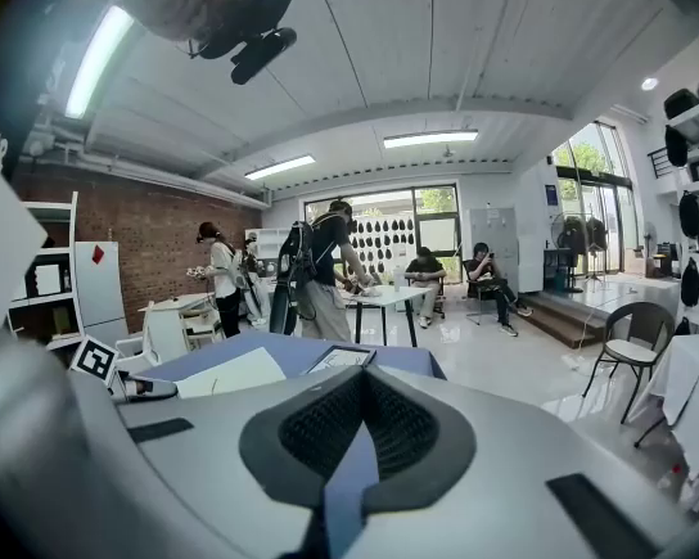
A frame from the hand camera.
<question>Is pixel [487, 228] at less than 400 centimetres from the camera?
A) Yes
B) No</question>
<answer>A</answer>
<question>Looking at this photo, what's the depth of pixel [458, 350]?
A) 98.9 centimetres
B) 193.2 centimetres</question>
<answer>B</answer>
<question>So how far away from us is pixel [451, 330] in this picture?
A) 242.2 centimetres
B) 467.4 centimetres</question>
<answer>A</answer>
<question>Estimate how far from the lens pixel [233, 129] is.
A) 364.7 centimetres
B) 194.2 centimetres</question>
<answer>B</answer>
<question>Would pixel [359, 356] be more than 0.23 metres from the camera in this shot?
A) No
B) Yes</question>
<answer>B</answer>
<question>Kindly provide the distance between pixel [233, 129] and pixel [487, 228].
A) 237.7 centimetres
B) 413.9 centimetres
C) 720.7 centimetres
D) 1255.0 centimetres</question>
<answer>B</answer>
